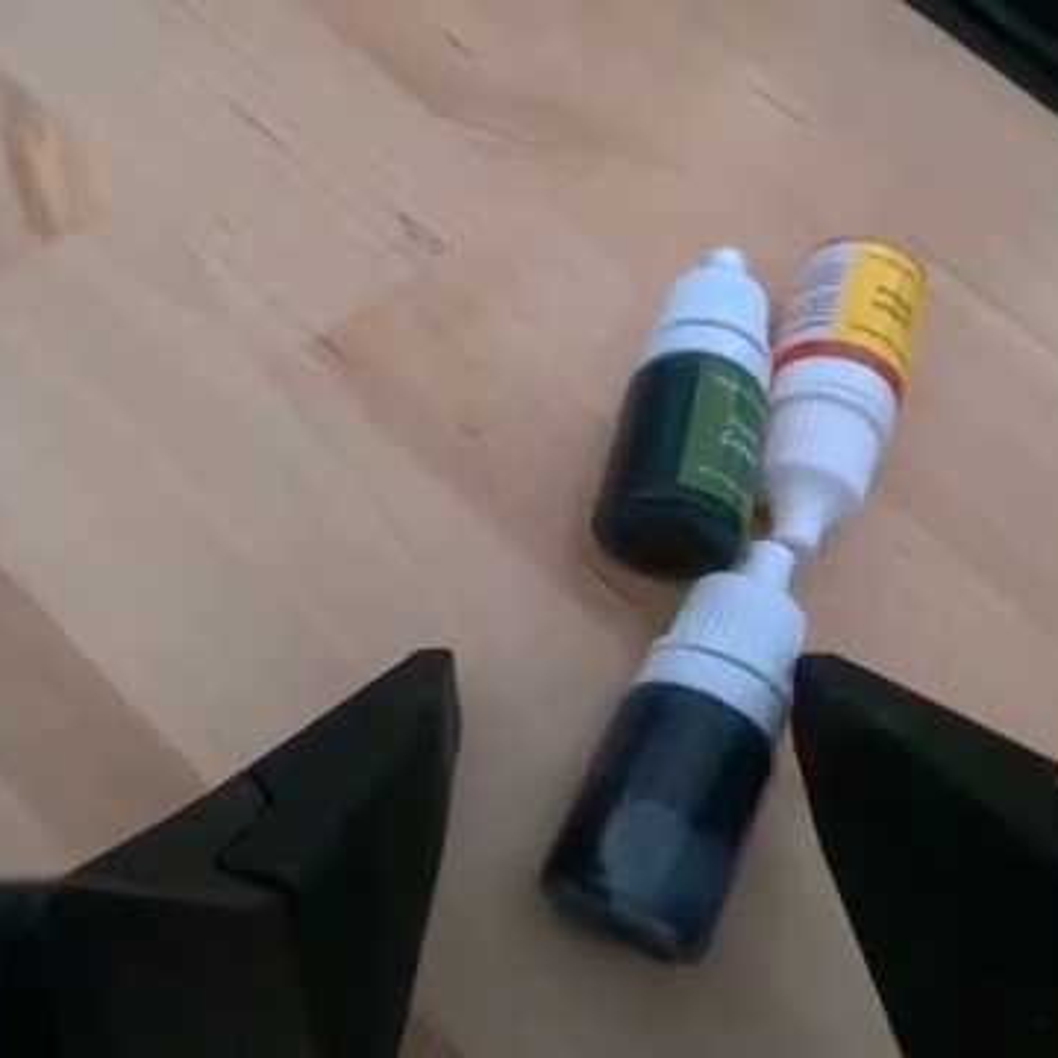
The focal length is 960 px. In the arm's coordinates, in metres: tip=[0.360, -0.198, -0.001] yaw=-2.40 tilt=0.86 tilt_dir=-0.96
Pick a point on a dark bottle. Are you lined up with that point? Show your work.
Dark bottle: at (671, 765)
Going straight down, the gripper lands at: (630, 703)
Offset right in the image ≈ 0.002 m
Offset up in the image ≈ -0.008 m
Image right, in the arm's axes = (cos(yaw), sin(yaw)) = (cos(-2.40), sin(-2.40)) = (-0.737, -0.675)
Image up, in the arm's axes = (-sin(yaw), cos(yaw)) = (0.675, -0.737)
Move = offset right × image right + offset up × image up = 0.002 × (-0.737, -0.675) + (-0.008) × (0.675, -0.737) = (-0.007, 0.005) m
Goal = tip + move = (0.360, -0.198) + (-0.007, 0.005) = (0.353, -0.193) m
Distance to move = √((-0.007)² + 0.005²) = 0.009 m
Lined up (within 0.02 m)? 0.009 < 0.02, so yes
